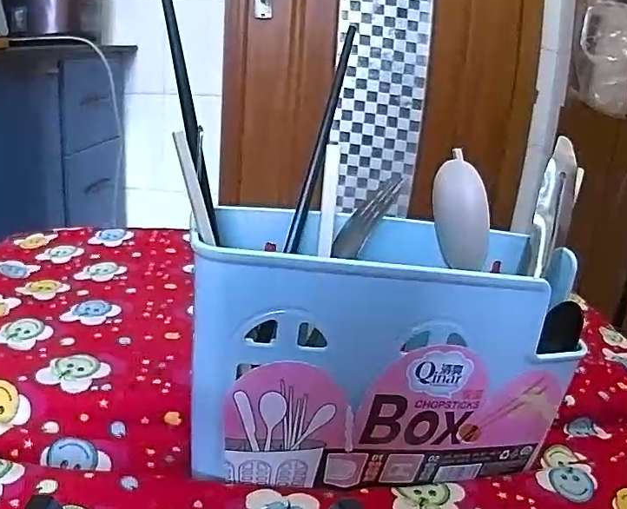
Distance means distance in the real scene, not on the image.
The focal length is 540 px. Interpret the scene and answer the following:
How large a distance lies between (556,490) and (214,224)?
21.2cm

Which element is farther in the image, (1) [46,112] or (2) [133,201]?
(2) [133,201]

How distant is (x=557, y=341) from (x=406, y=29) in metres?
1.306

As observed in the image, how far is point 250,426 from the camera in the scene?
20.8cm

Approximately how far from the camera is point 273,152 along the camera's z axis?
149.6 cm

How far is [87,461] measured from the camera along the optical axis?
230 mm

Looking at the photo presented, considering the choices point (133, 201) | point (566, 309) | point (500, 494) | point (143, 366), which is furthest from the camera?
point (133, 201)

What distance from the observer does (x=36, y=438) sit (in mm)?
231

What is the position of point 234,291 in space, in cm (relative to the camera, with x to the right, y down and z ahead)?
(-2.8, 1.3, 19.1)

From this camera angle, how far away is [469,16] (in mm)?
1347

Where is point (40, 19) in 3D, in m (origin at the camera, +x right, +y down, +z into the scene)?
(-0.633, -0.628, 1.136)

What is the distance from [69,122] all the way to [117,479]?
1.119m

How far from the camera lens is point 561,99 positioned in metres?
1.332

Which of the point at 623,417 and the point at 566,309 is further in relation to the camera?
the point at 623,417

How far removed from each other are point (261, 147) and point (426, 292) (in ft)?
4.410

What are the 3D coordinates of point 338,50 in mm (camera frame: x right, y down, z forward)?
(87, -557, 1396)

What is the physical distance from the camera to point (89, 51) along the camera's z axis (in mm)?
1171

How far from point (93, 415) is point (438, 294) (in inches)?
7.22

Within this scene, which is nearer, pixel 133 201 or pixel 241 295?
pixel 241 295

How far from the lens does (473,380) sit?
0.720 ft

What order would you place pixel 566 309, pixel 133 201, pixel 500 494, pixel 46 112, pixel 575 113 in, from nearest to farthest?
pixel 500 494 < pixel 566 309 < pixel 46 112 < pixel 575 113 < pixel 133 201

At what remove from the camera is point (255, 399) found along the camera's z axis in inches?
8.01

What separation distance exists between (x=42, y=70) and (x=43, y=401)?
37.57 inches
